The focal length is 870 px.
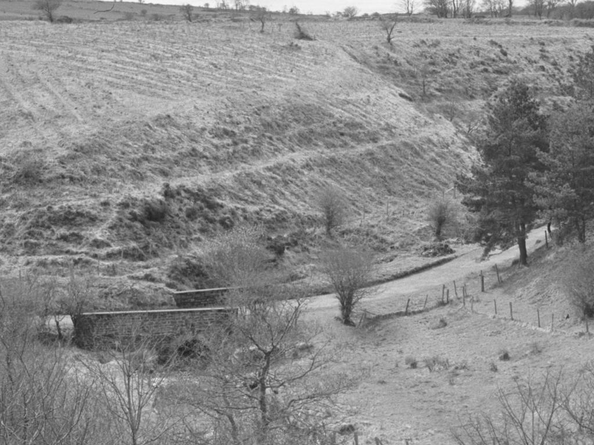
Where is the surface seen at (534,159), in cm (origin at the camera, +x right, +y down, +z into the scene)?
(1347, -358, 4893)

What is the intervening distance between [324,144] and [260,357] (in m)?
37.5

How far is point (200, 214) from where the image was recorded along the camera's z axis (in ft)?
180

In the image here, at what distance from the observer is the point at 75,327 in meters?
39.9

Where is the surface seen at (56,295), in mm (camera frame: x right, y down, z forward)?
(-12103, 3664, 44184)

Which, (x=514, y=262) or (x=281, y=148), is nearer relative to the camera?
(x=514, y=262)

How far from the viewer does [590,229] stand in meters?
46.5

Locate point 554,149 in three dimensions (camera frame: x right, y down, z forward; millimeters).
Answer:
(13374, -3788, 44707)

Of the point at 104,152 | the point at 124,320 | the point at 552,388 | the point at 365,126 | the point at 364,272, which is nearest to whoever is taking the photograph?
the point at 552,388

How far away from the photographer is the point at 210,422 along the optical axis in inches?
1174

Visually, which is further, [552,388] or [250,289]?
[250,289]

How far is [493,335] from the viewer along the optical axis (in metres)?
40.3

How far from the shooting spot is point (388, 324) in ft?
151

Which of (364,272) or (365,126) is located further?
(365,126)

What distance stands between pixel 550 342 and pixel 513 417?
58.0 ft

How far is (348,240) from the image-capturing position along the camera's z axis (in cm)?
5806

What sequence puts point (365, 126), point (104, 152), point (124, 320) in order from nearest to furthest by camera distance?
point (124, 320) < point (104, 152) < point (365, 126)

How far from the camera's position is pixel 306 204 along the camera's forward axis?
2374 inches

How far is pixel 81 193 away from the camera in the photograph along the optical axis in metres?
53.1

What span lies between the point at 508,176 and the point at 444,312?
28.6 ft

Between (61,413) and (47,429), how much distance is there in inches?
105

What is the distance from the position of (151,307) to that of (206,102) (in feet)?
78.4

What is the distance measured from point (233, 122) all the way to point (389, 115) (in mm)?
16155
